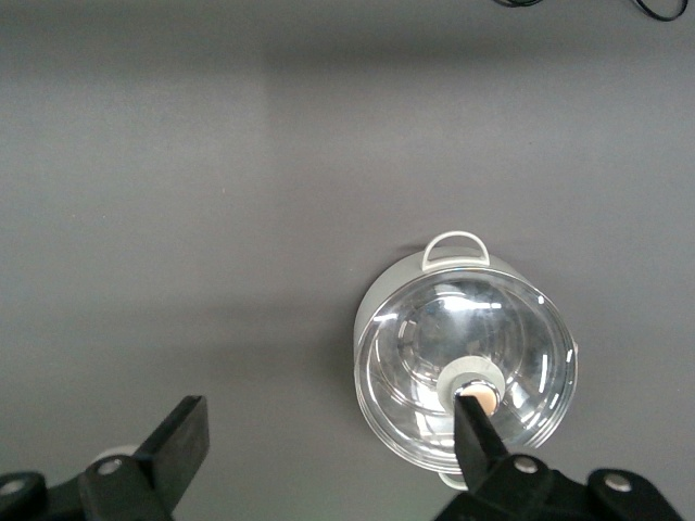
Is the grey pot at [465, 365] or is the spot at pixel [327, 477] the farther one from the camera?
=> The spot at pixel [327, 477]
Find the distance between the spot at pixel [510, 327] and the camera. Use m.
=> Approx. 0.52 m
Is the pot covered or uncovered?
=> The pot is covered with its lid.
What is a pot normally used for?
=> It is normally used for cooking food.
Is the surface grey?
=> Yes, the surface is grey.
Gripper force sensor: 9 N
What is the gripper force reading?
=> The gripper force reading is 9 N.
